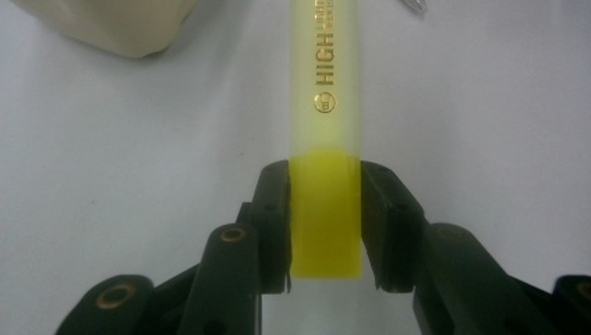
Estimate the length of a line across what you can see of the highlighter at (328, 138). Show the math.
Actual size: about 1.9 cm
Edge pixels: (290, 138), (358, 138)
Size in pixels = 358 - 290 = 68 px
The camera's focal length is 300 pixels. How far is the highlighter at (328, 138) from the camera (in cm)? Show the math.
Depth = focal length * actual size / size in pixels = 300 * 1.9 / 68 = 8.4 cm
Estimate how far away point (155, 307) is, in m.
0.058
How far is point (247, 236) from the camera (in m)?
0.068
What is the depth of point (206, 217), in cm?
13.8
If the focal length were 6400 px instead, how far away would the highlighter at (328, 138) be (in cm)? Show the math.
Depth = focal length * actual size / size in pixels = 6400 * 1.9 / 68 = 178.8 cm
